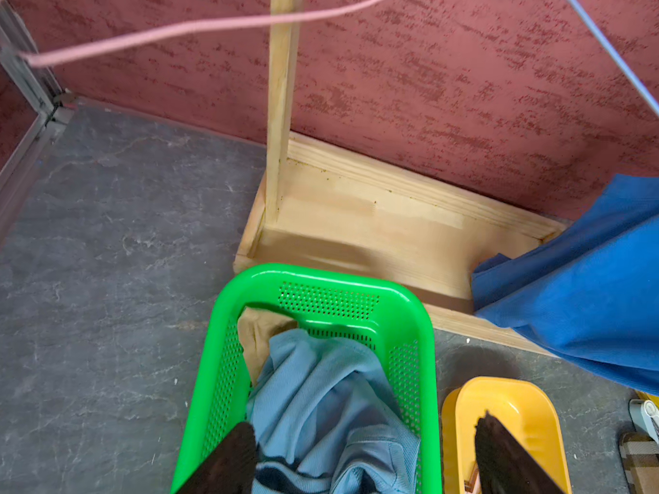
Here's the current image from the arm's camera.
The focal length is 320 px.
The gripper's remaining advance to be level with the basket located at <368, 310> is 32 centimetres.
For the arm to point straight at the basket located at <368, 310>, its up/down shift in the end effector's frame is 19 centimetres down.
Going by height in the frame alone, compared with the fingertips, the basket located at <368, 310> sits higher.
